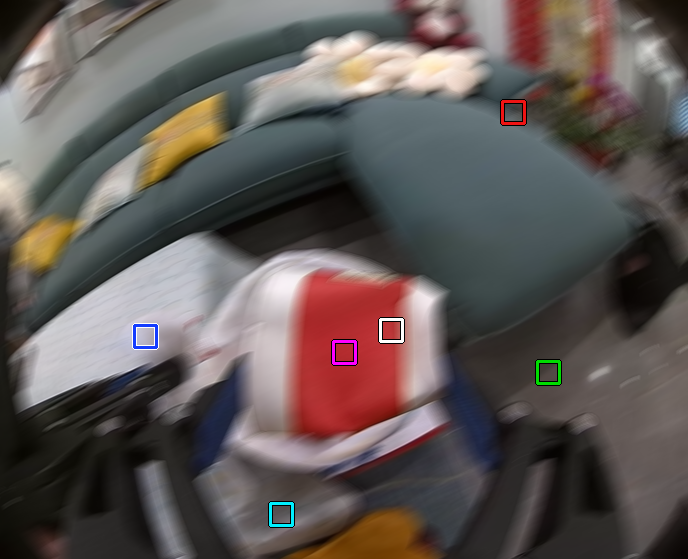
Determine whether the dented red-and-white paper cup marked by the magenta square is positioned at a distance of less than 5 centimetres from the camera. no
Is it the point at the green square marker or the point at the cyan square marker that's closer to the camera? point at the cyan square marker
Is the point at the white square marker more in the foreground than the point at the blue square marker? yes
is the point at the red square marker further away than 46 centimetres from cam yes
